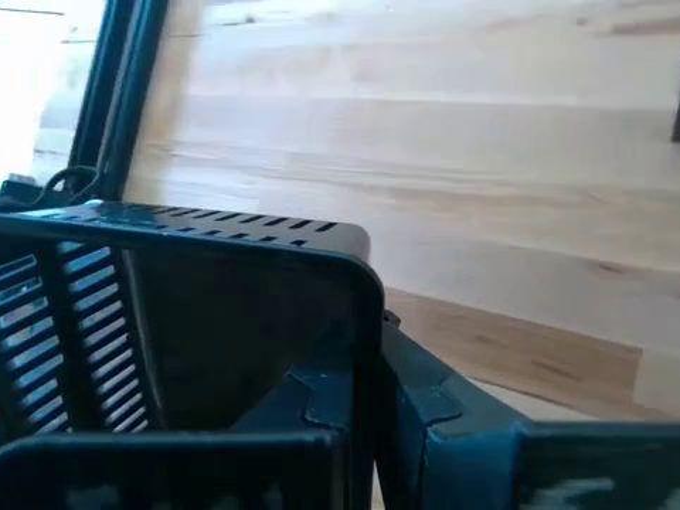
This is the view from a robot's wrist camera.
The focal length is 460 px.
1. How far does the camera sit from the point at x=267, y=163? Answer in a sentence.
The range from the camera to the point at x=267, y=163 is 0.386 metres.
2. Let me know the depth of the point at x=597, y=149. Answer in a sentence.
Looking through the camera, the point at x=597, y=149 is about 0.283 metres away.
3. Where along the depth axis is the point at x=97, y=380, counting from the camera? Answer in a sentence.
The point at x=97, y=380 has a depth from the camera of 0.145 metres.
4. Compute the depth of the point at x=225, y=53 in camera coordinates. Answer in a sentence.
The estimated depth of the point at x=225, y=53 from the camera is 0.423 metres.
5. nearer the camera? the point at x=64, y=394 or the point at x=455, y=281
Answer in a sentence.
Between the point at x=64, y=394 and the point at x=455, y=281, the lens is nearest to the point at x=64, y=394.
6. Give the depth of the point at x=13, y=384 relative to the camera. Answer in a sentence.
The point at x=13, y=384 has a depth from the camera of 0.123 metres.
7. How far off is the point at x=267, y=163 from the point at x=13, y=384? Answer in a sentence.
The vector from the point at x=13, y=384 to the point at x=267, y=163 has a length of 0.288 metres.
